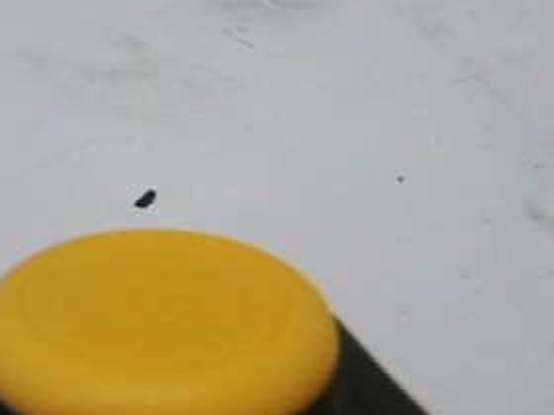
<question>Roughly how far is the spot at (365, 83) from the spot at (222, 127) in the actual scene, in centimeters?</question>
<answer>I get 4 centimeters.</answer>
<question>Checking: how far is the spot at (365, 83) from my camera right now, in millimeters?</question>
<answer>262 millimeters, roughly.</answer>
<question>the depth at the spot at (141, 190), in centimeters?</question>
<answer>It's roughly 22 centimeters from the lens.</answer>
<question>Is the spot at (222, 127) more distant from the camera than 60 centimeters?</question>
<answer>No</answer>
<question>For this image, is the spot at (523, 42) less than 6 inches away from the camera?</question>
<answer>No</answer>
